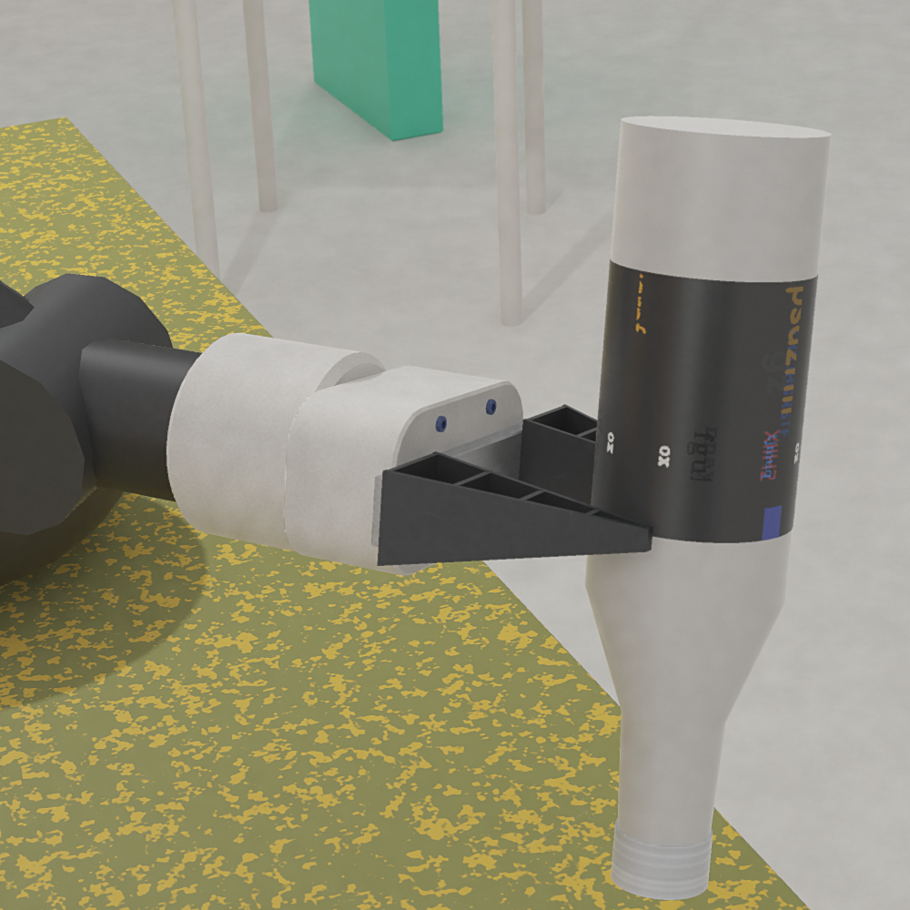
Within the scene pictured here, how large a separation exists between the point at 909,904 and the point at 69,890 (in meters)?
1.110

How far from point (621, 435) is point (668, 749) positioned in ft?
0.319

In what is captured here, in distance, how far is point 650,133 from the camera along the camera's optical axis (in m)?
0.620

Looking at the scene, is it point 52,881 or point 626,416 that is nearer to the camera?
point 626,416

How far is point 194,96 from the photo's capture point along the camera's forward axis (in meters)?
2.689

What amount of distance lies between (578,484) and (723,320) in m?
0.110

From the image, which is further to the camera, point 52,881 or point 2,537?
point 2,537

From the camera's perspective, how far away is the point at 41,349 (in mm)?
734

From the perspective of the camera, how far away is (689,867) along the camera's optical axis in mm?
675

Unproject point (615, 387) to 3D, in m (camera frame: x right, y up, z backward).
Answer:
(0.046, 0.019, -0.642)

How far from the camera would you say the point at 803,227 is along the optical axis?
62.4 centimetres

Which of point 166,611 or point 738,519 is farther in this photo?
point 166,611

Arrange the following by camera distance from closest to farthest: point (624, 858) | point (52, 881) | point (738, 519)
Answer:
point (738, 519) → point (624, 858) → point (52, 881)

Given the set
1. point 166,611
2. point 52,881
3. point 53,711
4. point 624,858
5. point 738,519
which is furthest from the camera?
point 166,611

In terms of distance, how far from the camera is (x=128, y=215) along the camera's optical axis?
1.381 meters

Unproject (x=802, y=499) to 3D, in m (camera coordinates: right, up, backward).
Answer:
(0.366, -0.047, -2.360)

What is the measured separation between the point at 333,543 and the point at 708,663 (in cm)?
11.8

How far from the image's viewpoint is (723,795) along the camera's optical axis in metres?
1.902

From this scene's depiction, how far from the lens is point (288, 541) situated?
0.706 meters

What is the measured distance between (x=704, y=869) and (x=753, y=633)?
0.265 feet

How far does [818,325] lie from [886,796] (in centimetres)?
97.3

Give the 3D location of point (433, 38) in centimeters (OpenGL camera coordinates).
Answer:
(-3.2, 62.5, -336.0)

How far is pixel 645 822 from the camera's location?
673mm
